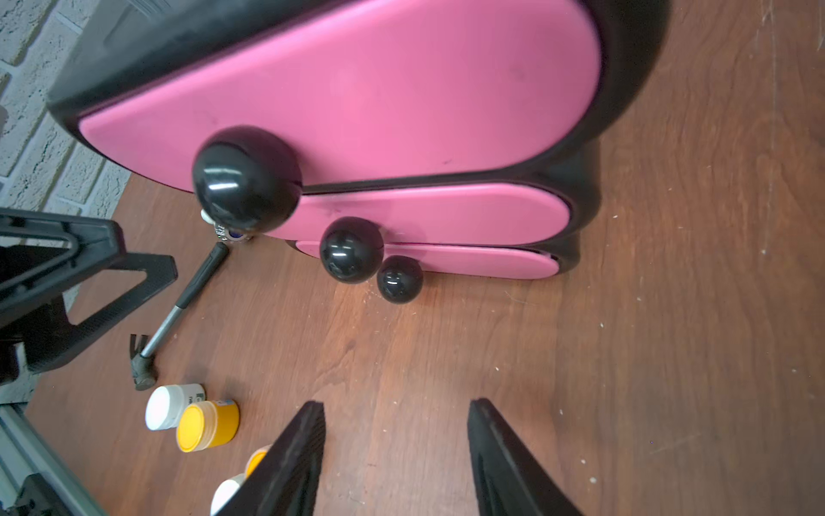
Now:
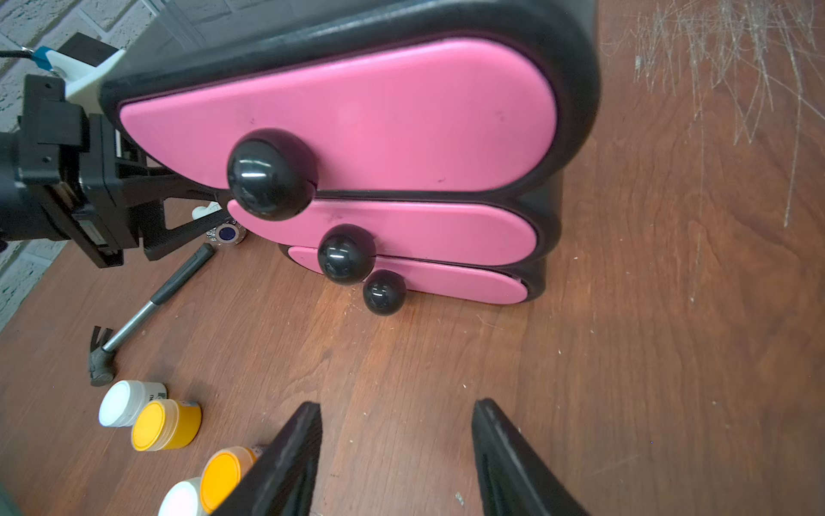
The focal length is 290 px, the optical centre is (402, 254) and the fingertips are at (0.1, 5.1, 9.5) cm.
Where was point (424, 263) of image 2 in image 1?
[439, 246]
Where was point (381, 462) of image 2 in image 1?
[417, 449]
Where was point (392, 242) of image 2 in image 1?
[400, 230]
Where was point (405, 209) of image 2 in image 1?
[411, 196]
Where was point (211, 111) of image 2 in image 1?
[171, 116]
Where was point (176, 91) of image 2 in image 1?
[126, 96]
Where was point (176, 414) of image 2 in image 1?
[214, 414]
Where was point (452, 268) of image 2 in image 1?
[472, 250]
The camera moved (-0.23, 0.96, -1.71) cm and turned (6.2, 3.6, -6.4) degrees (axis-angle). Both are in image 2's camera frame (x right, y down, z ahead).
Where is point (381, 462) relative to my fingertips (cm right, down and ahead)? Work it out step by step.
In image 1: (417, 449)
Lens distortion: small
Corrected for the turn = (417, 449) rotated by (-6.2, -3.6, 6.4) degrees = (374, 498)
Disparity in y = 498 - 462 = 36 px
Pixels from centre = 498 - 254 = 244 px
Depth = (focal length * move down - pixels from centre * move ahead) / disparity = (290 * 0.96 - 244 * (-1.71)) / 36 = (278.4 - (-417.24)) / 36 = 695.64 / 36 = 19.3 cm
Right of the camera ~ -1.3 cm
Down from the camera ~ 12.9 cm
Offset = (right, down, depth) - fingertips = (-1.3, 12.9, 19.3) - (0.1, 5.1, 9.5) = (-1.4, 7.8, 9.8) cm
Between the fingers? no
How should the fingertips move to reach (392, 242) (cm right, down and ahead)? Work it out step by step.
In image 1: (400, 230)
Lens distortion: small
Corrected for the turn = (400, 230) rotated by (-6.2, -3.6, 6.4) degrees = (383, 260)
Disparity in y = 260 - 242 = 18 px
Pixels from centre = 260 - 254 = 6 px
Depth = (focal length * move down - pixels from centre * move ahead) / disparity = (290 * 0.96 - 6 * (-1.71)) / 18 = (278.4 - (-10.26)) / 18 = 288.66 / 18 = 16.0 cm
Right of the camera = (x - centre x) * depth / focal length = (392 - 402) * 16.0 / 290 = -0.6 cm
Down from the camera = (y - centre y) * depth / focal length = (242 - 254) * 16.0 / 290 = -0.7 cm
Offset = (right, down, depth) - fingertips = (-0.6, -0.7, 16.0) - (0.1, 5.1, 9.5) = (-0.7, -5.8, 6.5) cm
Between the fingers? no
